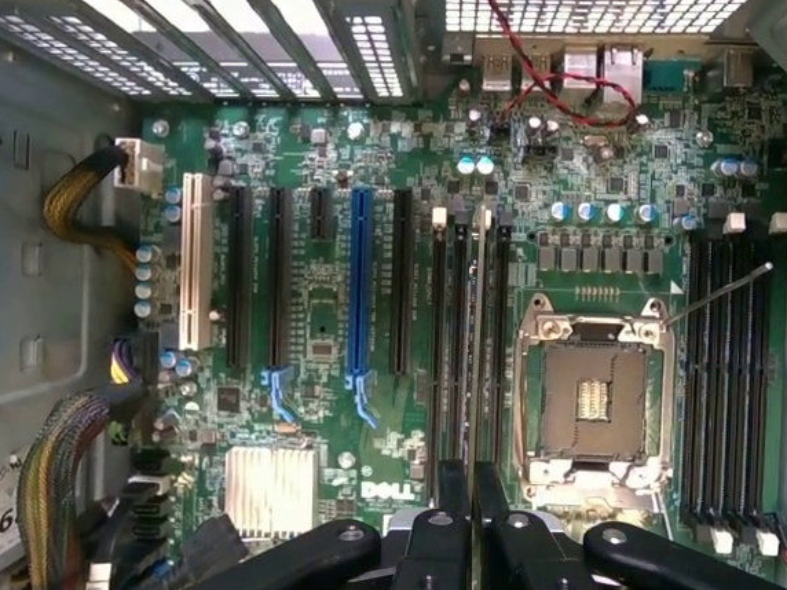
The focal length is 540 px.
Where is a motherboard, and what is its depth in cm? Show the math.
Position in the image: (384, 293)
Edges: (138, 300), (782, 321)
Span in pixels = sqrt((782 - 138)**2 + (321 - 300)**2) = 644 px
True span ~ 32.0 cm
Distance = focal length * true span / span in pixels = 540 * 32.0 / 644 = 26.8 cm
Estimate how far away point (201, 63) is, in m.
0.224
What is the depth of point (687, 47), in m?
0.237
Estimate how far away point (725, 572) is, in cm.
8.3
